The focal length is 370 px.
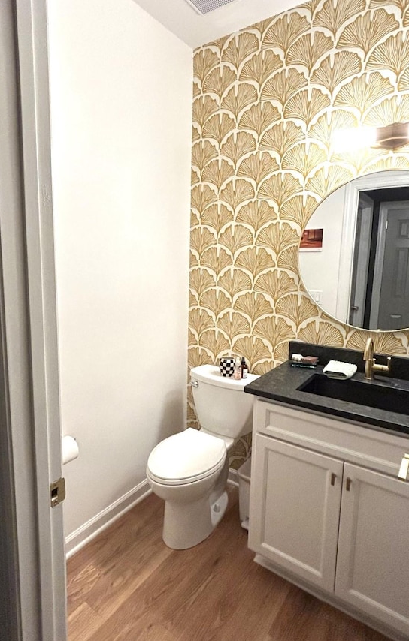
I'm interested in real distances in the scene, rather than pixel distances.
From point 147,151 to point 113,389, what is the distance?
131 cm

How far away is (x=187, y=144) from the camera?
2275 millimetres

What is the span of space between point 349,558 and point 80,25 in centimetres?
246

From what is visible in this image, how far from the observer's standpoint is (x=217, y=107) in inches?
85.3

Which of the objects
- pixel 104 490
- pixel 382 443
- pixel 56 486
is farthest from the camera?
pixel 104 490

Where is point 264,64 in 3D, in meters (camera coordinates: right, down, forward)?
(0.32, -1.40, 1.97)

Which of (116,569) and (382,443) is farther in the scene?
(116,569)

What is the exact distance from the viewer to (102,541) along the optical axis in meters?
1.94

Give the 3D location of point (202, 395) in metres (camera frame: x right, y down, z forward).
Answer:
(-0.01, 0.43, 2.19)

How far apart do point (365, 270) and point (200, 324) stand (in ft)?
3.47

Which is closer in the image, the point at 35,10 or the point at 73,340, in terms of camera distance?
the point at 35,10

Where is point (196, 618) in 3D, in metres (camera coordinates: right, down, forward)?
(-0.03, 1.20, 1.55)

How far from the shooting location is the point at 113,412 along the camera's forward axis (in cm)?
200

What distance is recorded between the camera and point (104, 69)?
66.1 inches

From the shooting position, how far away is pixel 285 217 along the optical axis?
2.02 meters

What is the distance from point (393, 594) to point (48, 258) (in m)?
1.65

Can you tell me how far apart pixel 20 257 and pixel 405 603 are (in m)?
1.71

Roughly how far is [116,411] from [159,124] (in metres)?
1.61

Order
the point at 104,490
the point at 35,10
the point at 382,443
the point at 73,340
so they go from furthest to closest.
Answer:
the point at 104,490 > the point at 73,340 > the point at 382,443 > the point at 35,10

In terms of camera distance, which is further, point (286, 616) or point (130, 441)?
point (130, 441)

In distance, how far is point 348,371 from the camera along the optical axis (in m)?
1.76

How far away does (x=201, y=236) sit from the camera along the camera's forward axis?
2.35 metres

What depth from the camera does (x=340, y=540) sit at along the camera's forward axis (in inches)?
59.4
